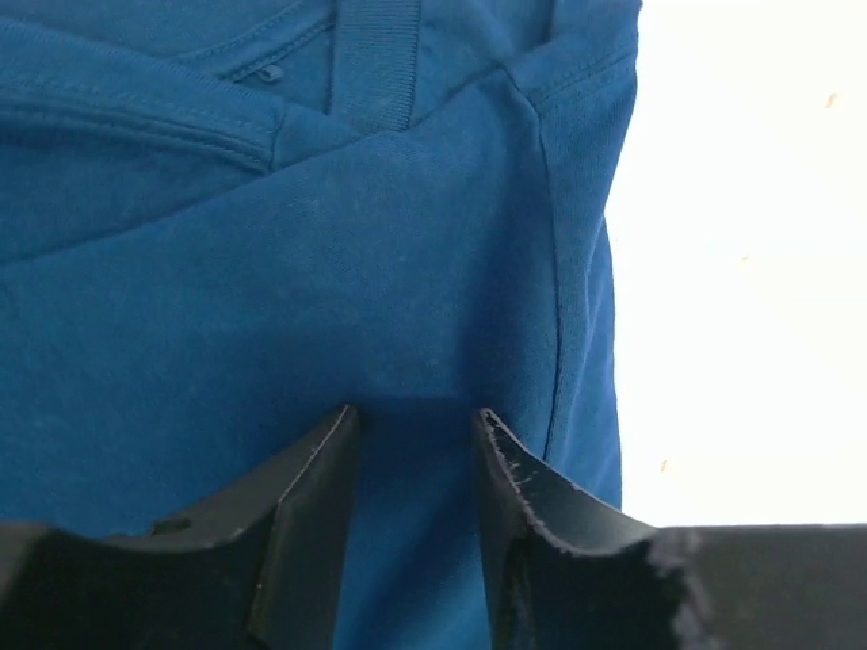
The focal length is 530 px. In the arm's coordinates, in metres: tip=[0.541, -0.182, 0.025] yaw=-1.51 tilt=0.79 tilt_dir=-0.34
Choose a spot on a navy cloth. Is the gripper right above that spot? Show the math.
Navy cloth: pixel (281, 210)
Where the gripper would land: (410, 414)
Gap right in the image ≈ -0.035 m
Gap up in the image ≈ 0.055 m
Image right, in the arm's axes = (cos(yaw), sin(yaw)) = (cos(-1.51), sin(-1.51)) = (0.061, -0.998)
Image up, in the arm's axes = (-sin(yaw), cos(yaw)) = (0.998, 0.061)
Move = gap right × image right + gap up × image up = -0.035 × (0.061, -0.998) + 0.055 × (0.998, 0.061) = (0.053, 0.038) m
Target = tip + move = (0.541, -0.182) + (0.053, 0.038) = (0.594, -0.144) m
Distance to move = √(0.053² + 0.038²) = 0.065 m
Lined up (within 0.02 m)? 0.065 ≥ 0.02, so no
